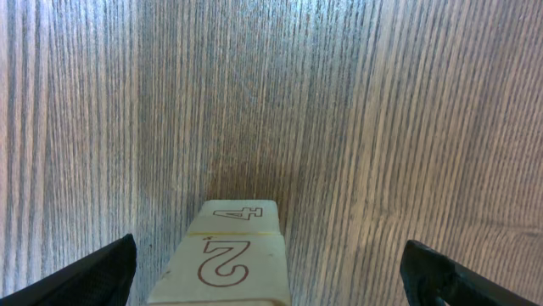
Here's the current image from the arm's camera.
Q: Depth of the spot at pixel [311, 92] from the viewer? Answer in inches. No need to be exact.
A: 4 inches.
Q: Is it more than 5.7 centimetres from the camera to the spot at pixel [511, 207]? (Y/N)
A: Y
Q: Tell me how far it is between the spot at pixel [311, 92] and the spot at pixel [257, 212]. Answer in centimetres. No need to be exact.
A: My estimate is 5 centimetres.
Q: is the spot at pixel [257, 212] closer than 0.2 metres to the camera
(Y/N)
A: Y
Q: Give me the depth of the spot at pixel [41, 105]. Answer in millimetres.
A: It's about 108 millimetres away.
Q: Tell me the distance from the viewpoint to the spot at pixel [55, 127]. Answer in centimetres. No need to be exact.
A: Maybe 11 centimetres.
